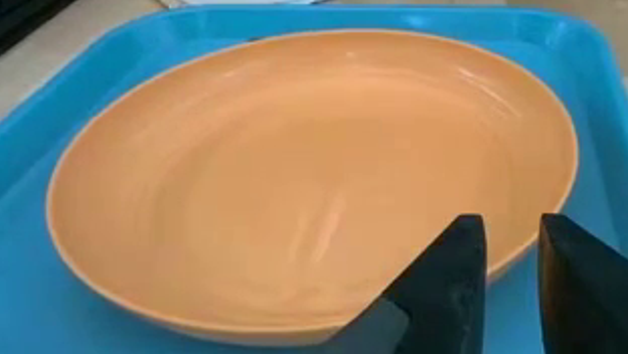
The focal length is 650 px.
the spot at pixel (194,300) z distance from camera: 29.3 cm
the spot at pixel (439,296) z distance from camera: 7.4 cm
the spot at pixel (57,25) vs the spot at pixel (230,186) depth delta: 22.4 cm
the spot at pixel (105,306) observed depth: 30.8 cm
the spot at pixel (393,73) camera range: 41.2 cm
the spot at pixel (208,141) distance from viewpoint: 39.3 cm
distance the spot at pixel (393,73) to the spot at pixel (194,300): 19.4 cm
